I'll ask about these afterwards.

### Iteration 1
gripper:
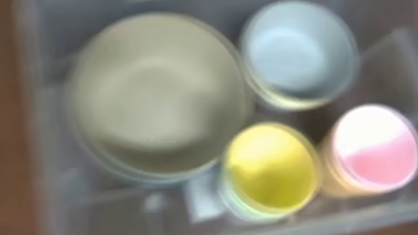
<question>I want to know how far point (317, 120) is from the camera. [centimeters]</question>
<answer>about 54.8 cm</answer>
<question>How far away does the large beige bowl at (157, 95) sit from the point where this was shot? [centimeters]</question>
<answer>about 49.4 cm</answer>
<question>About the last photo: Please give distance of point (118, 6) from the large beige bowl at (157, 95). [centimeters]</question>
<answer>about 10.5 cm</answer>
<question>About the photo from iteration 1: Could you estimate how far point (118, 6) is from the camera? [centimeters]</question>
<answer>about 45.1 cm</answer>

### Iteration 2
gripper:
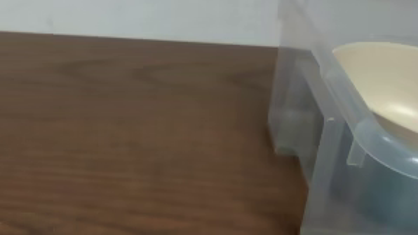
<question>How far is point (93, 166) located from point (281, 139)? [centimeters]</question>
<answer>about 17.8 cm</answer>
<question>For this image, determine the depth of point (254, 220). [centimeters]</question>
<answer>about 35.8 cm</answer>

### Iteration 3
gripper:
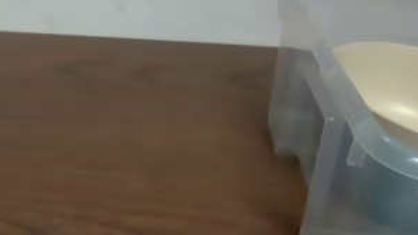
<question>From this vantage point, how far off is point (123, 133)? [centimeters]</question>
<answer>about 42.2 cm</answer>
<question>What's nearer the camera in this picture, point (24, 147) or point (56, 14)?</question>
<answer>point (24, 147)</answer>
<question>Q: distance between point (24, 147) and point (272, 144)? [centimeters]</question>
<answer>about 23.0 cm</answer>
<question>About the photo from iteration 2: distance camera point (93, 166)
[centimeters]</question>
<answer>about 37.7 cm</answer>
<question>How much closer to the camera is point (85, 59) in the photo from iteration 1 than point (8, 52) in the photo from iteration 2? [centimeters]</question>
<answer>10.2 cm</answer>
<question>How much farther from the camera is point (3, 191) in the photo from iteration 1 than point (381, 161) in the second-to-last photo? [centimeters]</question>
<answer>25.3 cm</answer>
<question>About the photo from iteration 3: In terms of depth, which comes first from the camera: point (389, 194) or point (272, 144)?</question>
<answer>point (389, 194)</answer>
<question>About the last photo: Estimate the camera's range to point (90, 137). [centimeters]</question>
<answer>about 41.0 cm</answer>
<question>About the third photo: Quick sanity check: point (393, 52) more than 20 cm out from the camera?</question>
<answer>yep</answer>
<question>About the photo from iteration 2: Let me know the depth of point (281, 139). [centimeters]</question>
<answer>about 44.2 cm</answer>
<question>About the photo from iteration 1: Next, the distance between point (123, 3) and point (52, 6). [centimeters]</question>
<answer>about 7.1 cm</answer>
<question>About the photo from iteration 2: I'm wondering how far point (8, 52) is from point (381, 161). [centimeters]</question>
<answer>about 45.3 cm</answer>
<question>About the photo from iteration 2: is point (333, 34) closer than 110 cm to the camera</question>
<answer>yep</answer>
